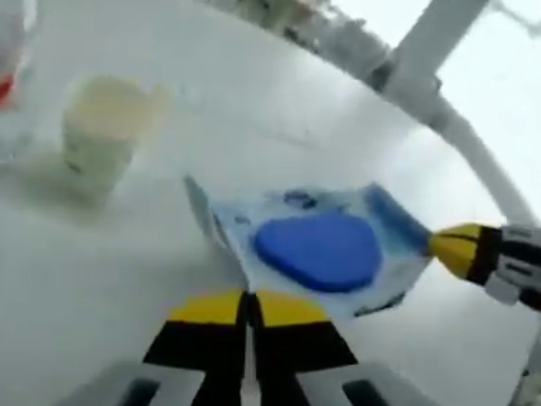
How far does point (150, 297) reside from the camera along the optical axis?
0.198m

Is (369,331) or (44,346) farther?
(369,331)

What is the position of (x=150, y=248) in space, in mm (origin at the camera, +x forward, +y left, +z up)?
(222, 93, -37)

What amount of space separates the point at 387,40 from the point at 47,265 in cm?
348.5

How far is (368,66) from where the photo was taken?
2.270 m

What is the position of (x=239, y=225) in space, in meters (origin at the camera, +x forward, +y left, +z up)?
(0.207, 0.021, -0.016)

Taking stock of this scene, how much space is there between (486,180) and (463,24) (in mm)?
1457

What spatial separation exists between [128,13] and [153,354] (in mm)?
598

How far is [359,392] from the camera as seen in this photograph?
0.206 ft

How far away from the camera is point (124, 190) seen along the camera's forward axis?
237 millimetres

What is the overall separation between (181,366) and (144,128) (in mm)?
165

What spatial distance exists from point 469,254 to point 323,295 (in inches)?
4.81

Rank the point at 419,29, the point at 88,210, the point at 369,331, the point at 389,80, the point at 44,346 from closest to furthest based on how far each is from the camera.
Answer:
the point at 44,346 < the point at 88,210 < the point at 369,331 < the point at 389,80 < the point at 419,29

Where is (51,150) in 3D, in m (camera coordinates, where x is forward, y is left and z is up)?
(0.212, 0.191, 0.041)

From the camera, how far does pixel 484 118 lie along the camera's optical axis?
1.903m

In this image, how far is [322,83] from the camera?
0.772m

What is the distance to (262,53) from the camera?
26.51 inches

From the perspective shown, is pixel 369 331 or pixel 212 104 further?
pixel 212 104

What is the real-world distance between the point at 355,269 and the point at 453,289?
40.0 centimetres

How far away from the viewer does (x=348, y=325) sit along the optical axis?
0.284 m

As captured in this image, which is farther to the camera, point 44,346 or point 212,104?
point 212,104

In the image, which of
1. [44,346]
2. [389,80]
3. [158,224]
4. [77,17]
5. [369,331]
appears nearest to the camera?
[44,346]

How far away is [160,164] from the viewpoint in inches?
10.98
